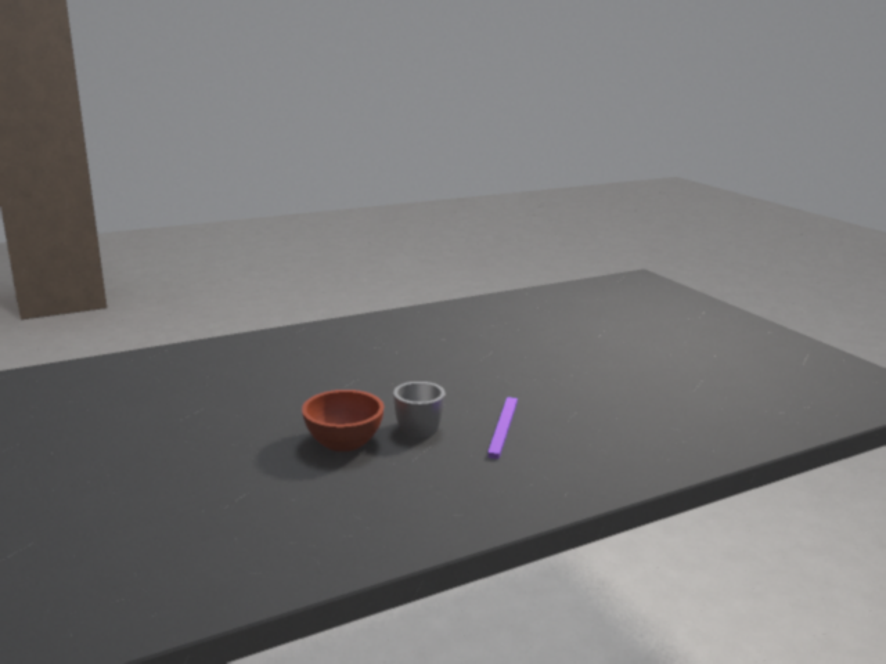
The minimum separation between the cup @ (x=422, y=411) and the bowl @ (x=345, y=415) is 0.015 m.
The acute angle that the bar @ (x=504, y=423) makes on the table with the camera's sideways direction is 77 degrees.
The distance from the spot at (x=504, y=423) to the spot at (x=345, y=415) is 0.173 m.
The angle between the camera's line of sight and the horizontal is 22 degrees.
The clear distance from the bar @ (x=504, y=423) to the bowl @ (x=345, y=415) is 0.115 m.
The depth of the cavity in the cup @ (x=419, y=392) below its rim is 0.040 m.
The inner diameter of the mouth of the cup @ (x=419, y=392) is 0.047 m.
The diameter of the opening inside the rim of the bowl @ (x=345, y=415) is 0.076 m.
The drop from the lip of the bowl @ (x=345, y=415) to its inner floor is 0.038 m.
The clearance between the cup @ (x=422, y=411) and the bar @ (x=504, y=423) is 0.060 m.
